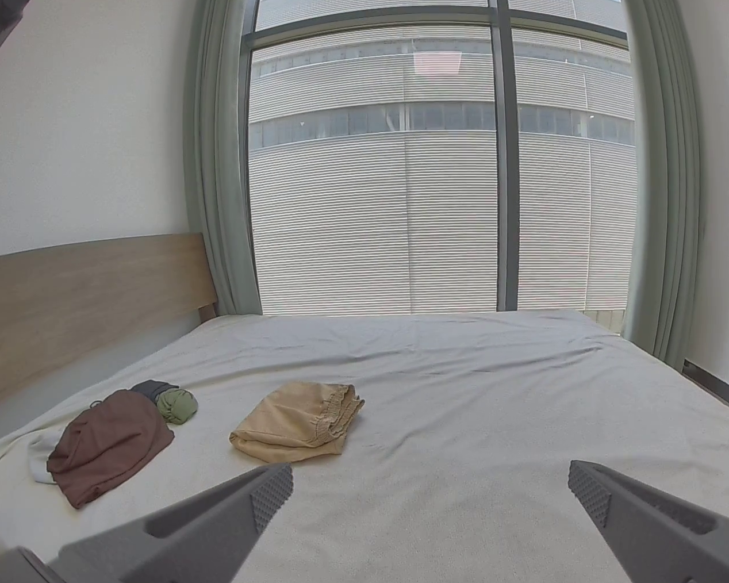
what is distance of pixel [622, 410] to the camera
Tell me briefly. Around 470 millimeters.
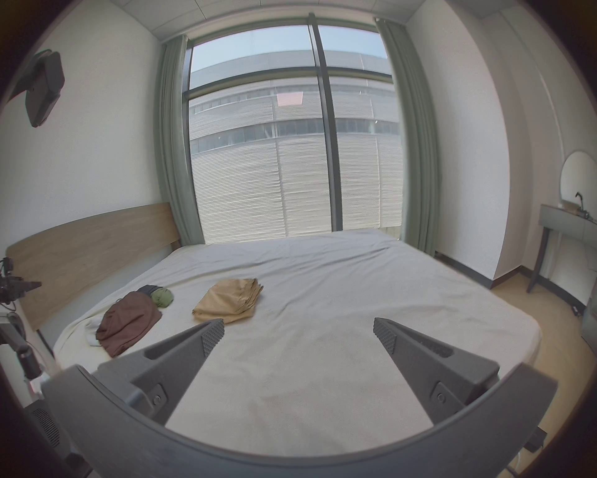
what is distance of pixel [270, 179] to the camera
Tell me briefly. Around 1480 millimeters.
